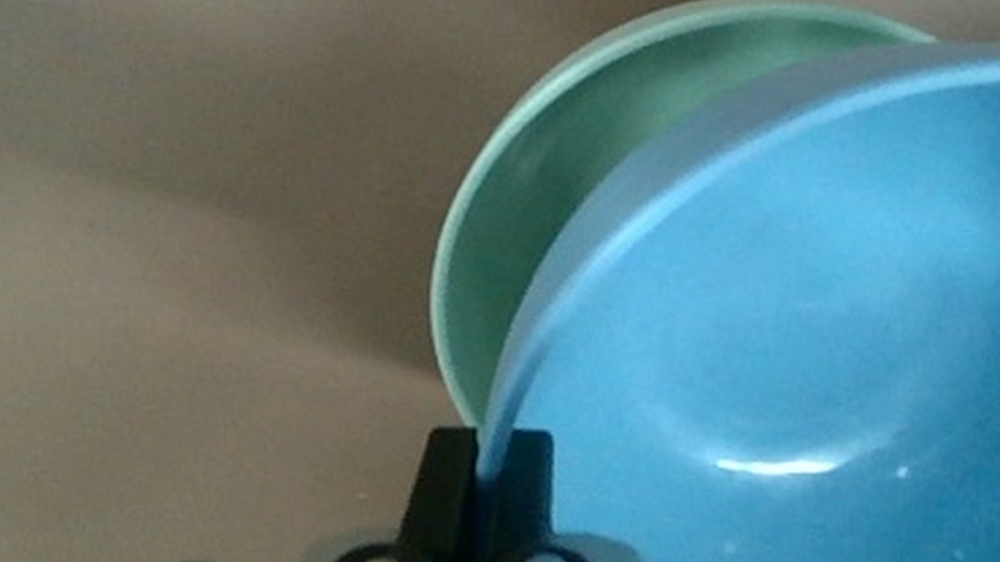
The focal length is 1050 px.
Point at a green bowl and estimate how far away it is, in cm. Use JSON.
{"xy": [587, 149], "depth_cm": 24.4}
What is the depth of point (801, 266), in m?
0.19
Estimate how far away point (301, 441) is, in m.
0.30
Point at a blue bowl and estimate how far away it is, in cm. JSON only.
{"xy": [952, 420], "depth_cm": 20.2}
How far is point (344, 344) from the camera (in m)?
0.28
